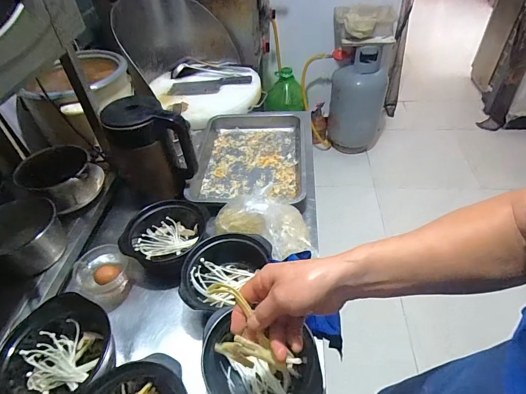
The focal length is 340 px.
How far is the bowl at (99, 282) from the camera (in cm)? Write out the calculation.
Edges: (116, 245), (84, 296)
True size ≈ 12.3 cm
Apparent size = sqrt((116 - 84)^2 + (296 - 245)^2) = 60 px
Depth = focal length * true size / apparent size = 340 * 12.3 / 60 = 69.7 cm
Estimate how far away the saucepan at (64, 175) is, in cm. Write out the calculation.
Edges: (31, 154), (84, 207)
True size ≈ 17.1 cm
Apparent size = sqrt((84 - 31)^2 + (207 - 154)^2) = 75 px
Depth = focal length * true size / apparent size = 340 * 17.1 / 75 = 77.5 cm
